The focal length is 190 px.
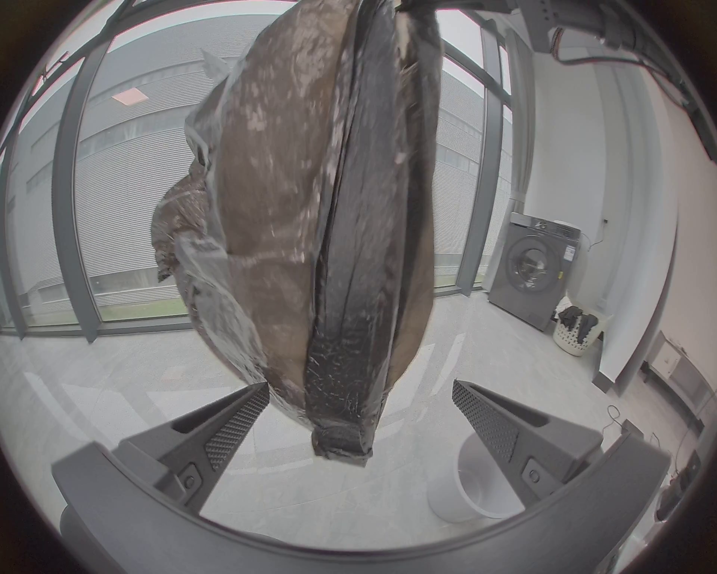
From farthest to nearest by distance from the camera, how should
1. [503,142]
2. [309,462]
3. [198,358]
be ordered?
[503,142] > [198,358] > [309,462]

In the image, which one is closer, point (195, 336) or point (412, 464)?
point (412, 464)

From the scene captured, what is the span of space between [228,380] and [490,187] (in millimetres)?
2159

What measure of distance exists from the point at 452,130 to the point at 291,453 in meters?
2.003

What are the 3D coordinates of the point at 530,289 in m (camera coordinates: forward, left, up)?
(1.246, -1.378, -0.010)

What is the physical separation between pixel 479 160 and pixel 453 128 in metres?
0.415

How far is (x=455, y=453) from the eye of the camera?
0.482 meters

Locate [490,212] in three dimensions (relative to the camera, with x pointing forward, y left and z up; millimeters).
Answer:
(1384, -1118, 647)

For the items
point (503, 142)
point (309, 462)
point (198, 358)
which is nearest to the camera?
point (309, 462)

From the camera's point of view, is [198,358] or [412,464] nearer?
[412,464]

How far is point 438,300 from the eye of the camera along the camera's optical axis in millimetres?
1568

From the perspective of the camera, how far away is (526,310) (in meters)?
1.284

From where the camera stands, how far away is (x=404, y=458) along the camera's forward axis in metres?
0.480

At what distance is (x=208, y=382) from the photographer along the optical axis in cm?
63.7

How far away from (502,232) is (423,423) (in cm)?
181.5

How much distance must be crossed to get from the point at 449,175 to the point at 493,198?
1.541 ft

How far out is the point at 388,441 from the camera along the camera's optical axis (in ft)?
1.750

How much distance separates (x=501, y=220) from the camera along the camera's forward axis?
1.575m

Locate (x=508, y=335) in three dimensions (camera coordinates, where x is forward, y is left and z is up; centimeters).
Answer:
(113.7, -105.3, -33.5)

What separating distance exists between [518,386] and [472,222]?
137.5 cm

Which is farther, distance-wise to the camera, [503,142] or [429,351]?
[503,142]

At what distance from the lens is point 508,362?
0.893m

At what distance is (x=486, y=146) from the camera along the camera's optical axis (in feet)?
4.020
